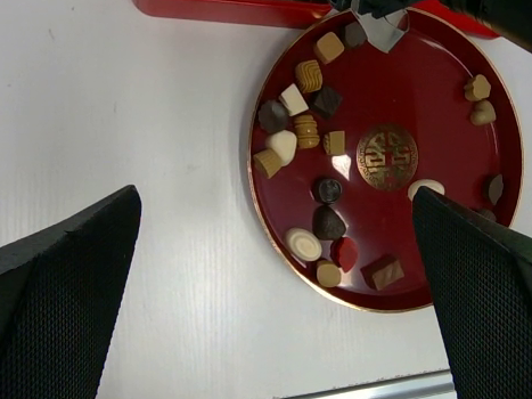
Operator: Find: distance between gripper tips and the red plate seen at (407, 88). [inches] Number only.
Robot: 14.1
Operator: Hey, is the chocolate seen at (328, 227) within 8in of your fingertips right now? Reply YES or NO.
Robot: NO.
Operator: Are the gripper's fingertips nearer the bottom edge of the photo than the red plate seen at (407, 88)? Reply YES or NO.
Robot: YES.
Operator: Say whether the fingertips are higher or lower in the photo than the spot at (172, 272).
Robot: Higher.
